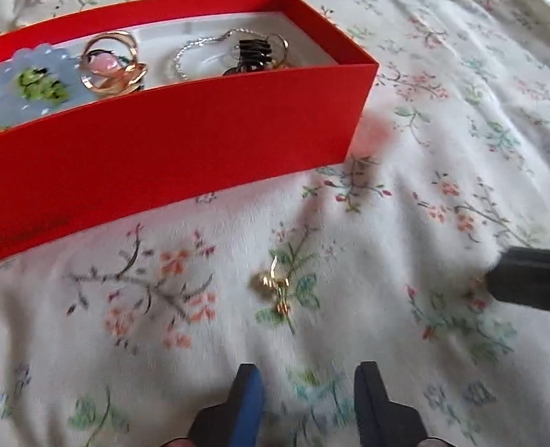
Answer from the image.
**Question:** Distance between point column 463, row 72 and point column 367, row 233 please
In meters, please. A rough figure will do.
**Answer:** Approximately 0.20 m

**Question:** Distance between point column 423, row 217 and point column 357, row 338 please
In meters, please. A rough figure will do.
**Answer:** Approximately 0.07 m

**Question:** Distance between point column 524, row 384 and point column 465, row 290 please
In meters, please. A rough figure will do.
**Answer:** Approximately 0.05 m

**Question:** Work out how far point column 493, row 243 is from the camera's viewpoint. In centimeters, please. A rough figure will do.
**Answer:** Approximately 16 cm

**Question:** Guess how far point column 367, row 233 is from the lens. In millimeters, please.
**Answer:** Approximately 158 mm

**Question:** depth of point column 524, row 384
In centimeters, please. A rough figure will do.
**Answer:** Approximately 12 cm

